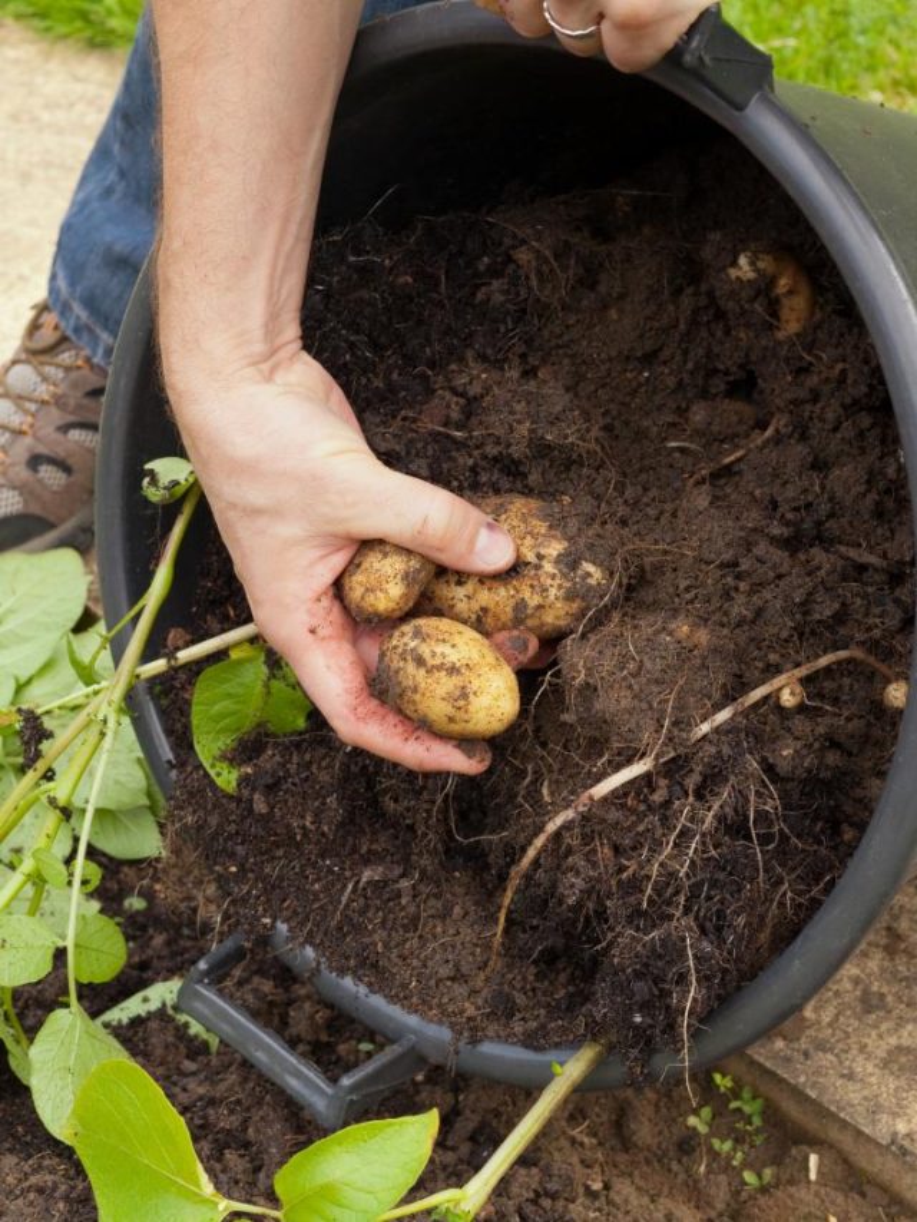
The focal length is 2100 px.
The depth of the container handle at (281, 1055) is 83.0 cm.
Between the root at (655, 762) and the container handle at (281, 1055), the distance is 19.3 cm.
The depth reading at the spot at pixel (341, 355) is 88.9 cm.
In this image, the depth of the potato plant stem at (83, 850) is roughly 81.8 cm.
